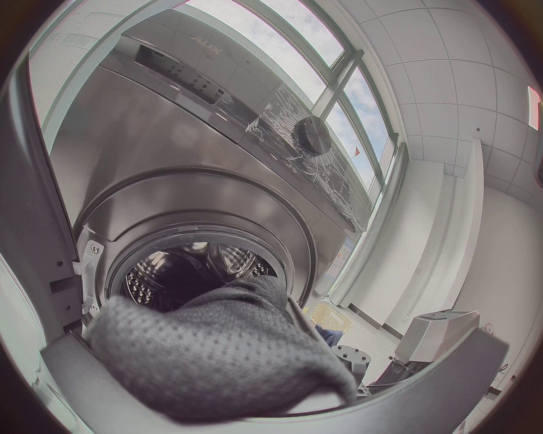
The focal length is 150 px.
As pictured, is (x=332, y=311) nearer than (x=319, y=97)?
Yes

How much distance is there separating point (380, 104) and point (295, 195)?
97.16 inches

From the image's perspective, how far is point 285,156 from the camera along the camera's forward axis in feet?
0.60

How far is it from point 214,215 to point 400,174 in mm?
2799

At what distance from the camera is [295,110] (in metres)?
0.17

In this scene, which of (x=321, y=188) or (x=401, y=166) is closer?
(x=321, y=188)

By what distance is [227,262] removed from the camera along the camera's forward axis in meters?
0.54

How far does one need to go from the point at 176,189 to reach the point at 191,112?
0.08m

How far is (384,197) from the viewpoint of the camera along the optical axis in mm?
1861

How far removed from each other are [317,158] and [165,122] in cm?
19.9

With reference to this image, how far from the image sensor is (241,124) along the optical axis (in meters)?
0.14

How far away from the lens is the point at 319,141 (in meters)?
0.19

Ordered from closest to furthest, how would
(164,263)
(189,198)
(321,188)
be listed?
(189,198), (321,188), (164,263)

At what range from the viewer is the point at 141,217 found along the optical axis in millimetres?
133

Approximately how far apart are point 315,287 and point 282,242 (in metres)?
0.18

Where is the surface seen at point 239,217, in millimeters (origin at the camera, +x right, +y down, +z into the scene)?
(-42, 2, 194)

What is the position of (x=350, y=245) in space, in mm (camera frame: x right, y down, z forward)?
(202, 74, 343)

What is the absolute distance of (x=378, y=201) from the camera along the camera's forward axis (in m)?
1.89

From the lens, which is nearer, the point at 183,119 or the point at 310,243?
the point at 183,119

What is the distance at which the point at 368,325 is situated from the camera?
1.55 meters

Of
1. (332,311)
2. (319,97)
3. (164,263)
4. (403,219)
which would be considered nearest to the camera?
(164,263)

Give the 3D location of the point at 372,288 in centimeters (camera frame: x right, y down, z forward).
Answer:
(142.5, 100.9, 168.0)

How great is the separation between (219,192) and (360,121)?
6.084 feet
